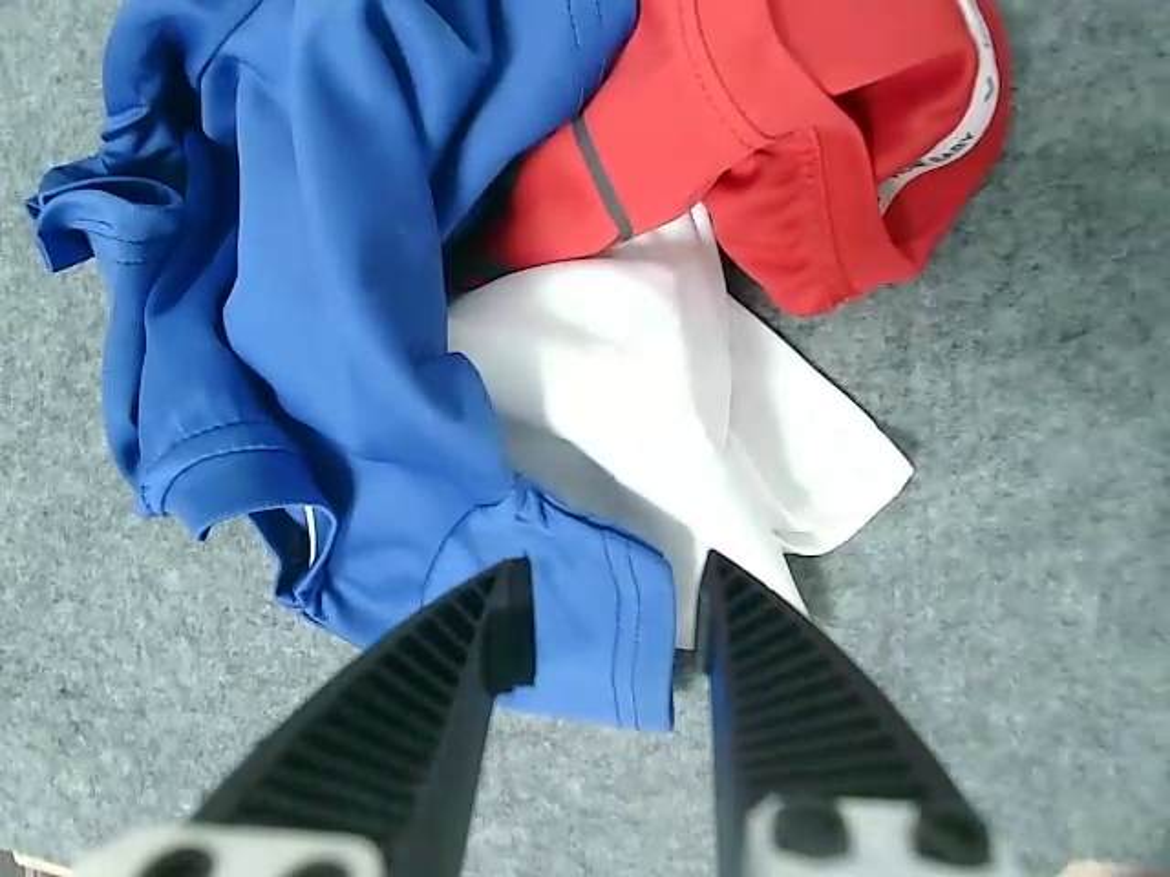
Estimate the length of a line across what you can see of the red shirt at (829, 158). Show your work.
True span: about 12.4 cm
Opposite edges: (525, 158), (997, 158)
Apparent span = 997 - 525 = 472 px
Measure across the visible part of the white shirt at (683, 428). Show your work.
True span: about 10.9 cm
Opposite edges: (548, 265), (786, 552)
Apparent span = sqrt((786 - 548)^2 + (552 - 265)^2) = 373 px
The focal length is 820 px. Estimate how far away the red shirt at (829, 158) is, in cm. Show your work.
Distance = focal length * true span / apparent span = 820 * 12.4 / 472 = 21.5 cm
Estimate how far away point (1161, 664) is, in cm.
23.1
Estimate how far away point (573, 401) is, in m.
0.21
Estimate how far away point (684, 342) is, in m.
0.21
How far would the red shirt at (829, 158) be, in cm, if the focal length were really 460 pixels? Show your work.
Distance = focal length * true span / apparent span = 460 * 12.4 / 472 = 12.1 cm
